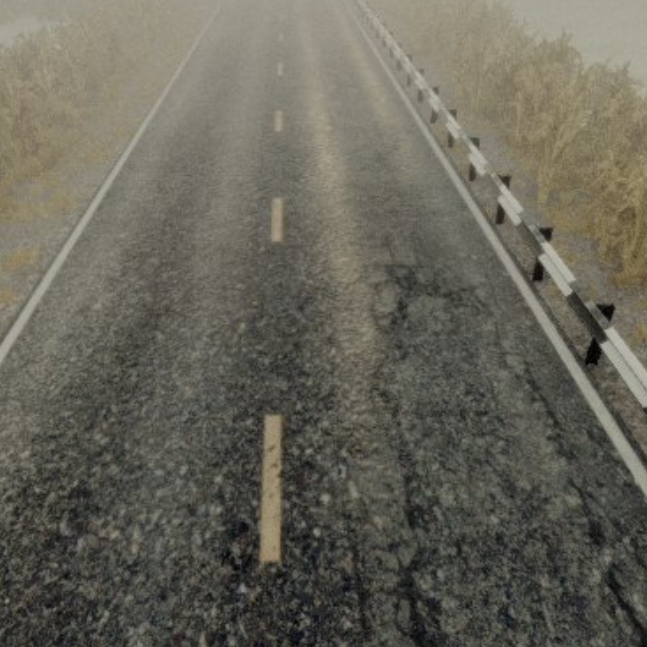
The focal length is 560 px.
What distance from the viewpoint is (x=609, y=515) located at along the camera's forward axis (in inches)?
198

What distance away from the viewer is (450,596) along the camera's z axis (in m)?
4.42

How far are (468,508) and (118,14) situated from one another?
95.1 feet

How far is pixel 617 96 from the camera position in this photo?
37.6 ft

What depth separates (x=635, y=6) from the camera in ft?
106

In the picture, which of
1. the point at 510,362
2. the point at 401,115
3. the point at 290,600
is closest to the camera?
the point at 290,600

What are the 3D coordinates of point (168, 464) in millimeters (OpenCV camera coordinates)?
(-1564, 1442, 5719)

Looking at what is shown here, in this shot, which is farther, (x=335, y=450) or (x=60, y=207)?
(x=60, y=207)

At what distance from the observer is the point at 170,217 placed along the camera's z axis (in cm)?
1058

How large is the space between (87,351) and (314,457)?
11.8 feet

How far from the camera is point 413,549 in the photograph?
4.78 meters

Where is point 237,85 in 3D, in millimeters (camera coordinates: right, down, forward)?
(-2672, -7436, 18235)

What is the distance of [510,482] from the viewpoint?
210 inches

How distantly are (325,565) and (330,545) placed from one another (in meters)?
0.19

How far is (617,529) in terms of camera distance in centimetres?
490

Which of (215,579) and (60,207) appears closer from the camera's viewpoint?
(215,579)

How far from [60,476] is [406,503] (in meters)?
3.47

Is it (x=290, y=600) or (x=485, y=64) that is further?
(x=485, y=64)

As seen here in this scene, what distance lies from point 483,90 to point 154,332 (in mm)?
12469

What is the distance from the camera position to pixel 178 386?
6685 mm

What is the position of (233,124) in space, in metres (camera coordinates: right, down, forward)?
(-2.29, -5.11, 14.95)

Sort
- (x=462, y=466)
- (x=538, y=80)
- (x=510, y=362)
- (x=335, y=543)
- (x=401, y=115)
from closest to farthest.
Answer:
1. (x=335, y=543)
2. (x=462, y=466)
3. (x=510, y=362)
4. (x=538, y=80)
5. (x=401, y=115)

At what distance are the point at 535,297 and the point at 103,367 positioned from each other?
5.95 metres
